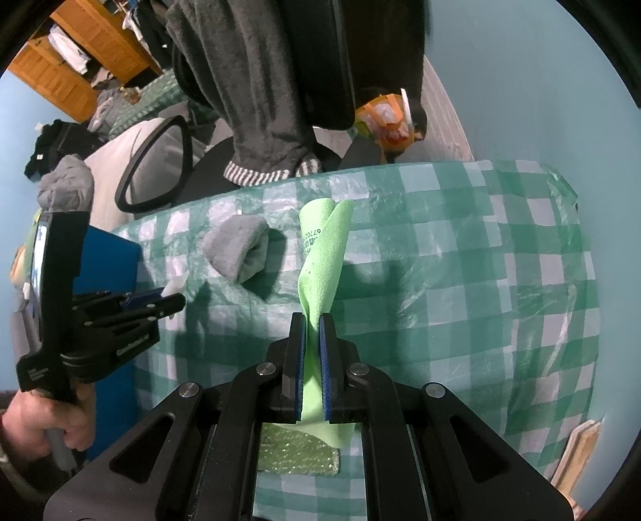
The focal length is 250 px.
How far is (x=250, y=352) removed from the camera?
0.216 m

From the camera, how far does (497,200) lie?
183 mm

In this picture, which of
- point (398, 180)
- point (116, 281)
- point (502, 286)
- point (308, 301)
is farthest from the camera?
point (116, 281)

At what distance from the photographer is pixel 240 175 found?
0.536 meters

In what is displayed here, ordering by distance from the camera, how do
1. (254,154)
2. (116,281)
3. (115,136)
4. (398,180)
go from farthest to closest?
(115,136) > (254,154) > (116,281) > (398,180)

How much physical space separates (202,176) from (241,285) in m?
0.490

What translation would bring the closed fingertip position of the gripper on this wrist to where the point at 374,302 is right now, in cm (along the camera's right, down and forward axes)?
(5.2, -0.1, 6.9)

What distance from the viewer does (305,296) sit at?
137mm

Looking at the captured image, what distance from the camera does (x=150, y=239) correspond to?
0.287 m

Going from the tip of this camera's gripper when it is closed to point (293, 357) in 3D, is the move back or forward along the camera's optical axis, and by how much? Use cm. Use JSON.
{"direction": "back", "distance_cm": 4.5}

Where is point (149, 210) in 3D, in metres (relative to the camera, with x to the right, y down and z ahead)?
(-0.444, -0.137, 0.570)

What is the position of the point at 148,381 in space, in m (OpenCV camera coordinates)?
(-0.211, 0.158, 0.242)

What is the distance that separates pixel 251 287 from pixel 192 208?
0.132 metres

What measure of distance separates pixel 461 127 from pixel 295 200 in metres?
0.573

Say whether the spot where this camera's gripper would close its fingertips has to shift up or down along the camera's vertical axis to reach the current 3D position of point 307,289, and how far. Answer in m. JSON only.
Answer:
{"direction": "up", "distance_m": 0.020}

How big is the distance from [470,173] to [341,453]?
291 millimetres

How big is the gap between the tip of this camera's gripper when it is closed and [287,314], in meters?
0.090

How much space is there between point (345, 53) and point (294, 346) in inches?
13.50

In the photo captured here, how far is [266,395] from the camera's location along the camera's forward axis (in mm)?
69

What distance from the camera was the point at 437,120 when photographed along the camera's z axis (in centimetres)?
67.7

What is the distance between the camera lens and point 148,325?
144 mm

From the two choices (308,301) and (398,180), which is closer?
(308,301)

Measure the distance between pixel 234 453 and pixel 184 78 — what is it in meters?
0.654

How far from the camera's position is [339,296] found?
0.680ft

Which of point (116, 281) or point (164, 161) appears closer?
point (116, 281)

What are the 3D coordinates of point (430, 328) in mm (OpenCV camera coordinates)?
(99, 56, 180)

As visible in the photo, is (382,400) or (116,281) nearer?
(382,400)
